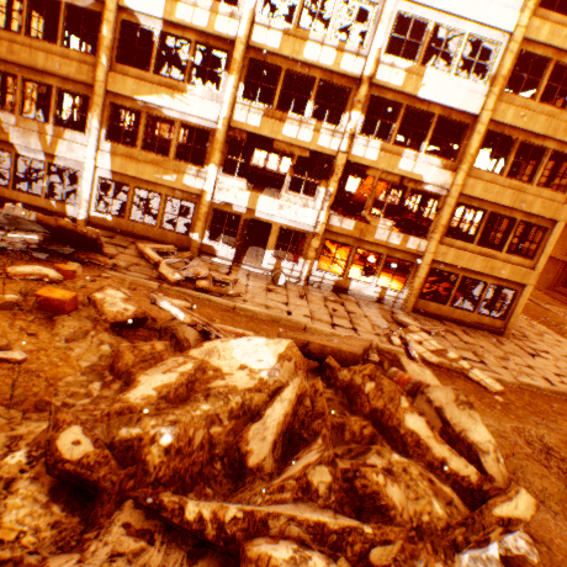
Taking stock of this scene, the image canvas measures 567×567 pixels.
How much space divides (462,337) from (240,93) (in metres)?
13.6

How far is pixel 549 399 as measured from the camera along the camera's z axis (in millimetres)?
13579

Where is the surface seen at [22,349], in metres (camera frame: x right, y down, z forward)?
(-4.30, 1.08, 6.33)

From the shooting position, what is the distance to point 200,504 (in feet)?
10.7

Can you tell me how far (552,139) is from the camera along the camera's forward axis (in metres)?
16.5

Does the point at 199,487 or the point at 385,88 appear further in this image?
the point at 385,88

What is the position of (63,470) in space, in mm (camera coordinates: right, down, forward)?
(-2170, 1834, 3818)

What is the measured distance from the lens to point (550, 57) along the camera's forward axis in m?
15.6

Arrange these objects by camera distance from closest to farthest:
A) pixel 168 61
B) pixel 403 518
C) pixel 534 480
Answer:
1. pixel 403 518
2. pixel 534 480
3. pixel 168 61

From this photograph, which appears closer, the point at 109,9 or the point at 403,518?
the point at 403,518

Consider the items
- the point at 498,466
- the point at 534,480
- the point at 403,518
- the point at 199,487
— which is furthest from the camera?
the point at 534,480

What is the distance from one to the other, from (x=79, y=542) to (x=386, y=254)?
1606 centimetres

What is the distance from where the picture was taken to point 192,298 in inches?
499

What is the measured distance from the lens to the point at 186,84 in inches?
606

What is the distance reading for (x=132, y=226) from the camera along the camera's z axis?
55.8ft

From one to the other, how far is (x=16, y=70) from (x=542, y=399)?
74.5 ft

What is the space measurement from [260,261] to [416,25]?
1243 centimetres

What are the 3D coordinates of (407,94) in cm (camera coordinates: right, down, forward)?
(488, -752, 1575)

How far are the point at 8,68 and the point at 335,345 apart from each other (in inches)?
657

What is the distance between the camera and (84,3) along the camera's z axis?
14403 millimetres

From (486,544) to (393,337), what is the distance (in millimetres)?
9710

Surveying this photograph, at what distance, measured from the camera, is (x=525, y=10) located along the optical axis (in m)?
14.9
